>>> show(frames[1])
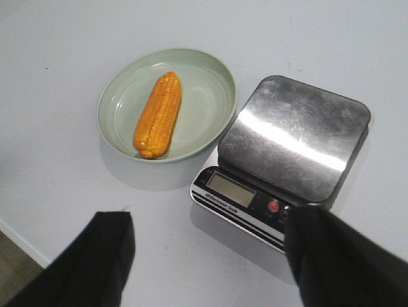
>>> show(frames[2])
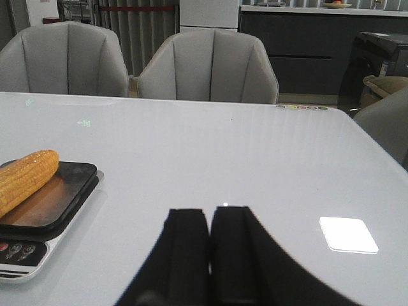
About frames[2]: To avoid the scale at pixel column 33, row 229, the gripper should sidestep right.
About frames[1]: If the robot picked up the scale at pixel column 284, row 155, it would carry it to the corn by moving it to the left in the frame.
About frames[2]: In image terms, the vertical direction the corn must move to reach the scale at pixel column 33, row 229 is down.
